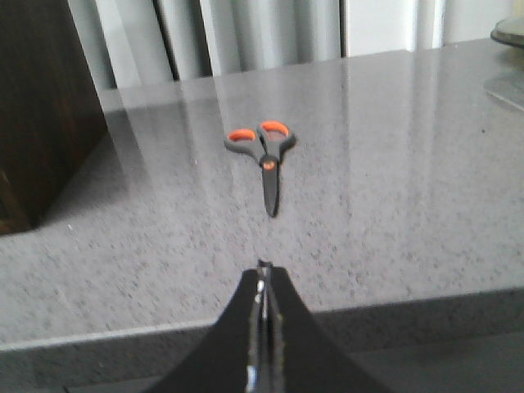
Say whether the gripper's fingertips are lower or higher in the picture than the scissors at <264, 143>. lower
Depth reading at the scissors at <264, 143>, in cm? 45.2 centimeters
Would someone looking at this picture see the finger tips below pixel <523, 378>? no
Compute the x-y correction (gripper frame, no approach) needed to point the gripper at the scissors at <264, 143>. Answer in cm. right 0.4 centimeters, then down 4.1 centimeters
